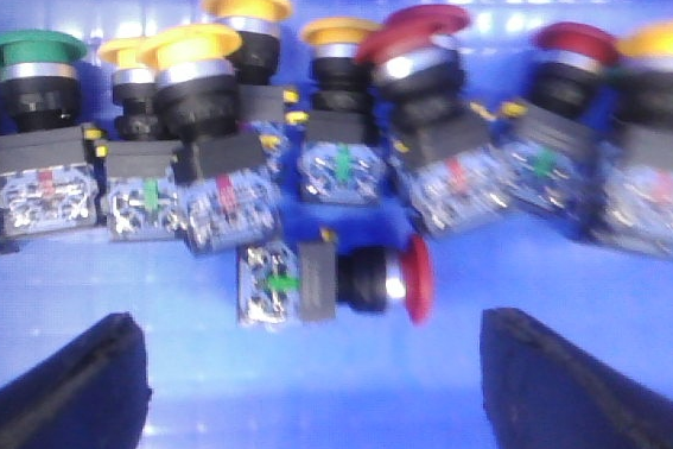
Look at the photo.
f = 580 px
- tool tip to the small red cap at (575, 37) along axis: 15 cm
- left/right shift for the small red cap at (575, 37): right 11 cm
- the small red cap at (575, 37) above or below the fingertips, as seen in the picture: above
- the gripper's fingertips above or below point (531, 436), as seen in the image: above
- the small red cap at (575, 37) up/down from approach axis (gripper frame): up 6 cm
